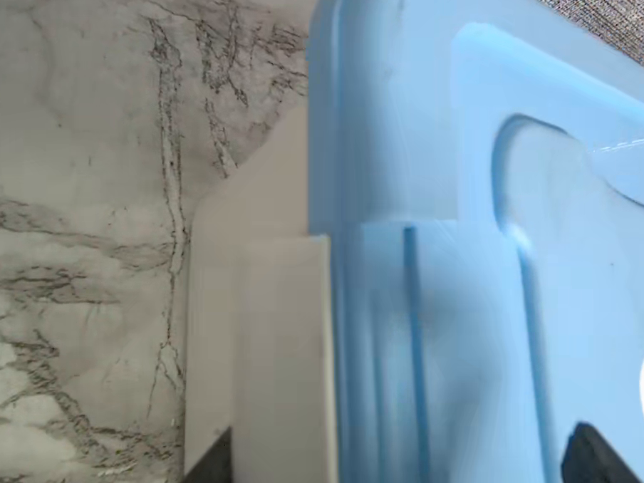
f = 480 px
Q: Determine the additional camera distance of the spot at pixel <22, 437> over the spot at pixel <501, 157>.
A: Approximately 10.1 centimetres.
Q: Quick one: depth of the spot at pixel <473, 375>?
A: It's 9.7 centimetres away.
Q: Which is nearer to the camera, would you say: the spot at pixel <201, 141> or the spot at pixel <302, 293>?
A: Pretty sure it's the spot at pixel <302, 293>.
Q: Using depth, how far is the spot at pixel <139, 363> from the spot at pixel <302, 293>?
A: I'd say 17.1 centimetres.
